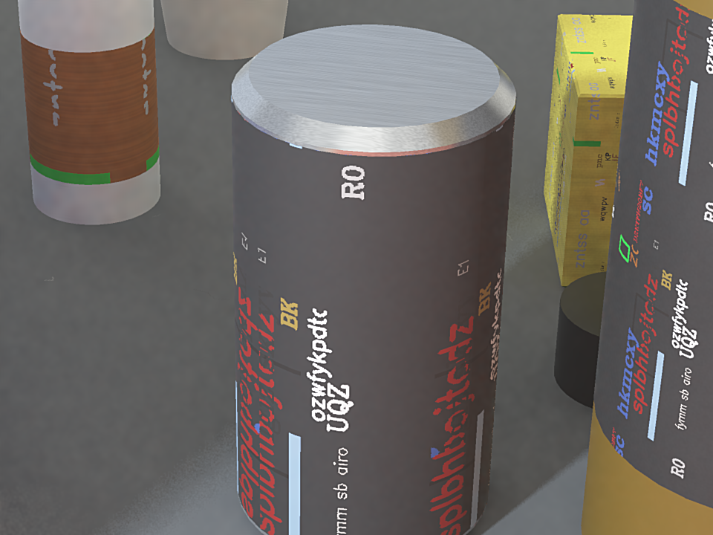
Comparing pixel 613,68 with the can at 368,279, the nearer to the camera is the can at 368,279.
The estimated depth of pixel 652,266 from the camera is 404 mm.
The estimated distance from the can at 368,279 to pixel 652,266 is 63 mm.
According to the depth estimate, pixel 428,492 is 446 mm from the camera.
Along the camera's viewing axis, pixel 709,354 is 400 mm out.
